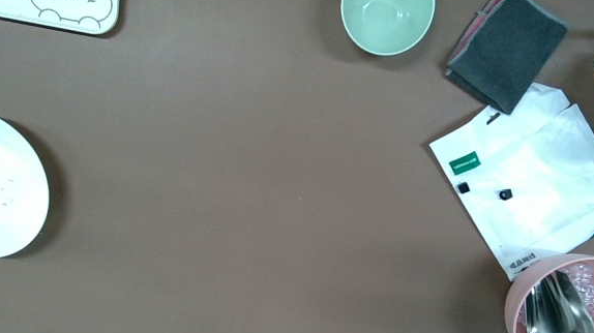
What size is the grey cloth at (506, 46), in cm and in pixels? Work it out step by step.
Actual size ~ 14.4 cm
Edge pixels: (473, 94), (536, 4)
Apparent size = sqrt((536 - 473)**2 + (94 - 4)**2) = 110 px
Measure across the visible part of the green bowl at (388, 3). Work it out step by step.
Actual size ~ 12.0 cm
Edge pixels: (342, 11), (434, 11)
Apparent size = 434 - 342 = 92 px
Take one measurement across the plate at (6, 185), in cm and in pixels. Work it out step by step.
Actual size ~ 20.0 cm
Edge pixels: (6, 123), (6, 255)
Apparent size = 255 - 123 = 132 px
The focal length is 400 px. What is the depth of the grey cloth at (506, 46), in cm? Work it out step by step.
Distance from the camera = focal length * actual size / apparent size = 400 * 14.4 / 110 = 52.4 cm
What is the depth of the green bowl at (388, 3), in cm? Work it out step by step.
Distance from the camera = focal length * actual size / apparent size = 400 * 12.0 / 92 = 52.2 cm
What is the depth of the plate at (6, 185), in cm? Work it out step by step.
Distance from the camera = focal length * actual size / apparent size = 400 * 20.0 / 132 = 60.6 cm
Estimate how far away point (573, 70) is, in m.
0.572
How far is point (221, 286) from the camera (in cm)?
65.5
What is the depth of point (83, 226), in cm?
63.5
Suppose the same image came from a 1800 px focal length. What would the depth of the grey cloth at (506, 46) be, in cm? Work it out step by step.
Distance from the camera = focal length * actual size / apparent size = 1800 * 14.4 / 110 = 235.6 cm
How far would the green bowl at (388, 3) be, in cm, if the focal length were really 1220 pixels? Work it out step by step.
Distance from the camera = focal length * actual size / apparent size = 1220 * 12.0 / 92 = 159.1 cm
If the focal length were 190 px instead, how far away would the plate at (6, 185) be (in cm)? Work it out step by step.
Distance from the camera = focal length * actual size / apparent size = 190 * 20.0 / 132 = 28.8 cm
